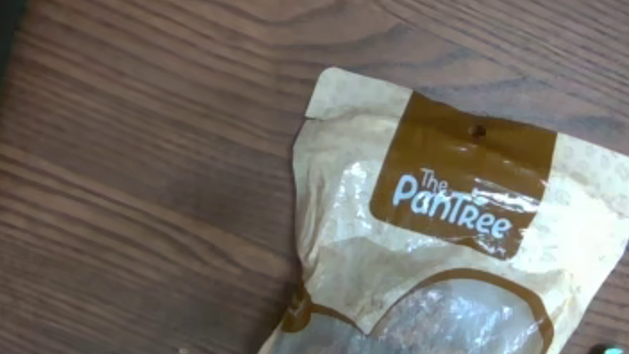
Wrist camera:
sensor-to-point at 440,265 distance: 24.3 cm
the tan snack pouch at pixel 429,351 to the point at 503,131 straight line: 10.4 cm
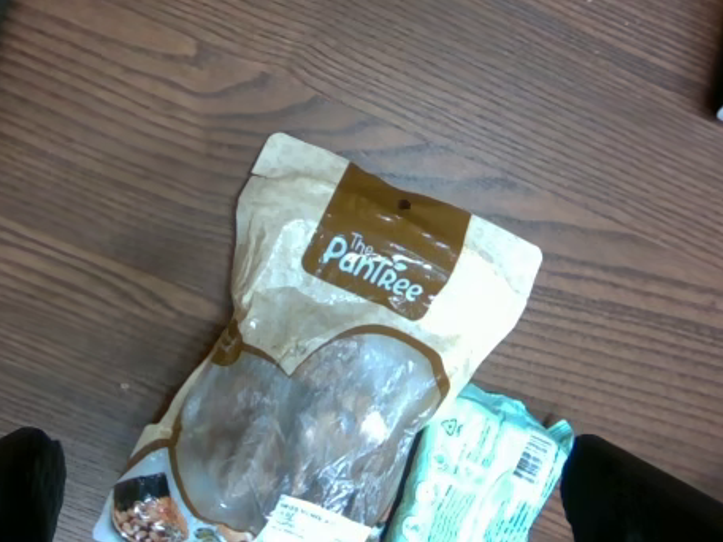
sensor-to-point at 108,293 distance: 25.7 cm
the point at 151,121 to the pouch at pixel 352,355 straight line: 15.8 cm
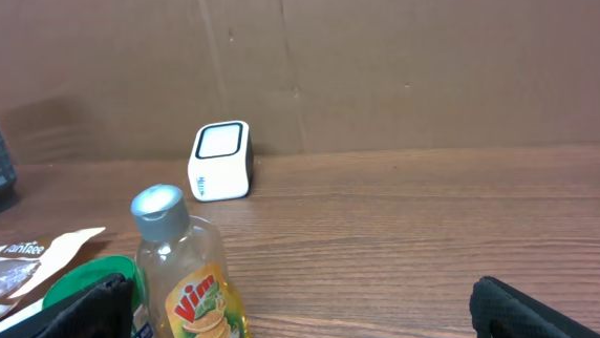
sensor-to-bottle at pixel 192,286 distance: 22.7 cm
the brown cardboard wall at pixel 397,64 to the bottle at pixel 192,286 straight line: 46.7 cm
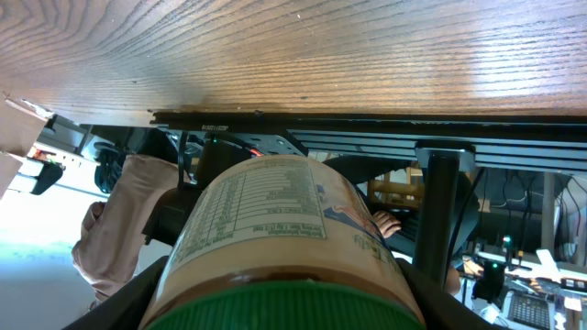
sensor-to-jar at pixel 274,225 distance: 7.1 cm
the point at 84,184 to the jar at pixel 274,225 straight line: 428.1 cm
